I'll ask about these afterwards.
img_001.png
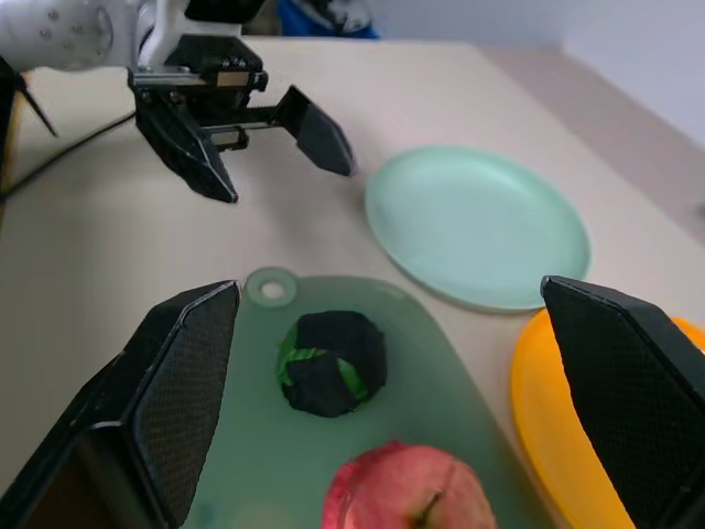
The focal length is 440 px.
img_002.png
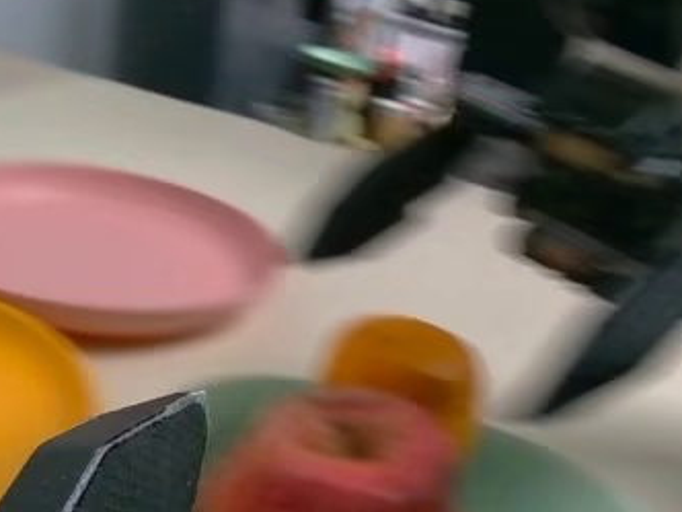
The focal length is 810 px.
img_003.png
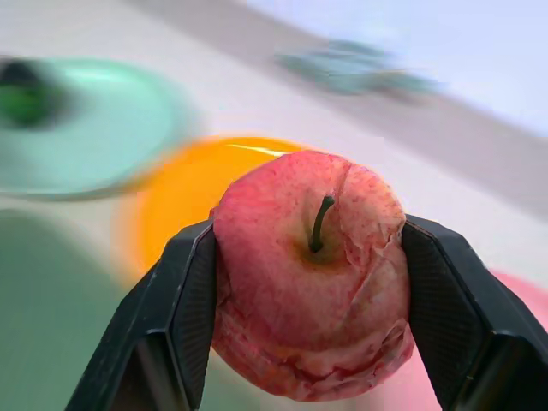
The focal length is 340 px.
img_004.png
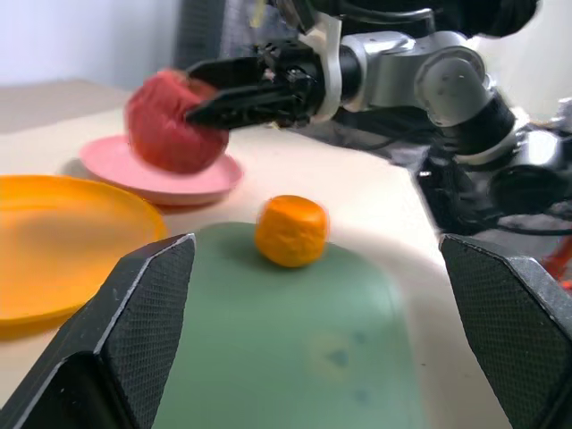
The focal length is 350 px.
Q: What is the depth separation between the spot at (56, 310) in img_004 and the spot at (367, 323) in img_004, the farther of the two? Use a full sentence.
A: The spot at (367, 323) in img_004 is more remote from the camera than the spot at (56, 310) in img_004 by 8.0cm.
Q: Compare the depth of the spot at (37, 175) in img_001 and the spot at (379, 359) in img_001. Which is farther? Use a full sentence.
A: Between the spot at (37, 175) in img_001 and the spot at (379, 359) in img_001, the more distant from the lens is the spot at (37, 175) in img_001.
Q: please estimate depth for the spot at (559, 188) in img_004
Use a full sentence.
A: Measured from the camera, the spot at (559, 188) in img_004 is 30.4cm away.
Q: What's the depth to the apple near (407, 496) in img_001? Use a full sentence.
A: Relative to the camera, the apple near (407, 496) in img_001 sits at a depth of 17.5cm.
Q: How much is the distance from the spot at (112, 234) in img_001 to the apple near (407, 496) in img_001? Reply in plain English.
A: Straight-line distance, the spot at (112, 234) in img_001 to the apple near (407, 496) in img_001: 27.8cm.
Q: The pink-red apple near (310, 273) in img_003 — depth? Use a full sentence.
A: Along the camera's viewing axis, the pink-red apple near (310, 273) in img_003 is 7.9cm out.
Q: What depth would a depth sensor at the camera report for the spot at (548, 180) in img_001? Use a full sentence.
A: Looking through the camera, the spot at (548, 180) in img_001 is about 43.3cm away.
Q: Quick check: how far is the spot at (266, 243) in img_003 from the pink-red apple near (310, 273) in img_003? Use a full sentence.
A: The spot at (266, 243) in img_003 and the pink-red apple near (310, 273) in img_003 are 1.3cm apart.
